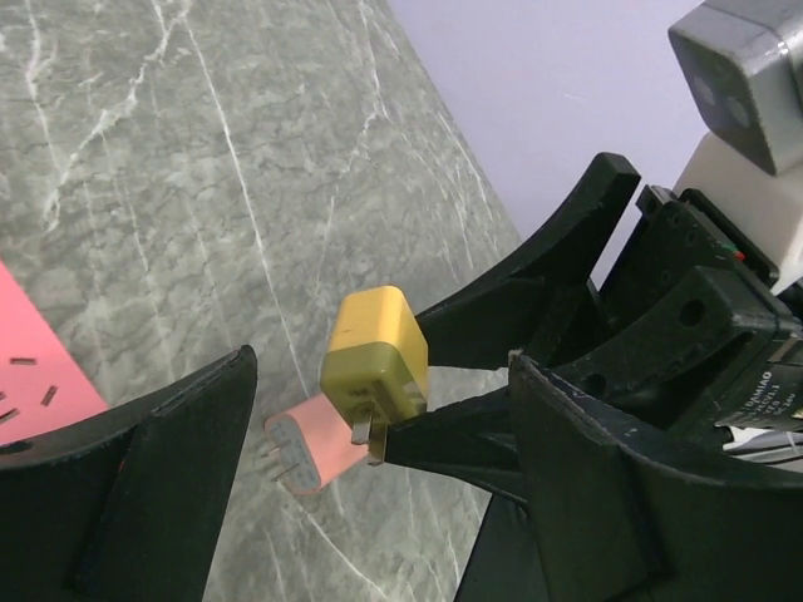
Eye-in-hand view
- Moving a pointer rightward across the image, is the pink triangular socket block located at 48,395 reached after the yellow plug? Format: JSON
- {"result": "no"}
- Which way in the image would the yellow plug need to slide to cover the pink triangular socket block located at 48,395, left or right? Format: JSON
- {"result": "left"}
